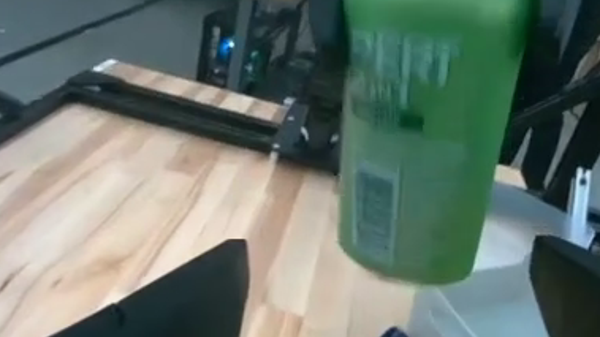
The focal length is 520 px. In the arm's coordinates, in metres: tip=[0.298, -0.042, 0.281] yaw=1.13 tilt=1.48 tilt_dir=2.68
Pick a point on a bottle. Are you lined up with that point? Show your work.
Bottle: at (429, 78)
Where the gripper would land if lowered straight down: (397, 251)
Offset right in the picture ~ -0.004 m
Offset up in the picture ~ 0.006 m
Picture right, in the arm's axes = (cos(yaw), sin(yaw)) = (cos(1.13), sin(1.13)) = (0.427, 0.904)
Picture up, in the arm's axes = (-sin(yaw), cos(yaw)) = (-0.904, 0.427)
Move = offset right * picture right + offset up * picture up = -0.004 * (0.427, 0.904) + 0.006 * (-0.904, 0.427) = (-0.007, -0.001) m
New position = tip + move = (0.298, -0.042) + (-0.007, -0.001) = (0.291, -0.043) m
Distance to move = sqrt((-0.007)**2 + (-0.001)**2) = 0.007 m
Lined up (within 0.02 m)? 0.007 < 0.02, so yes
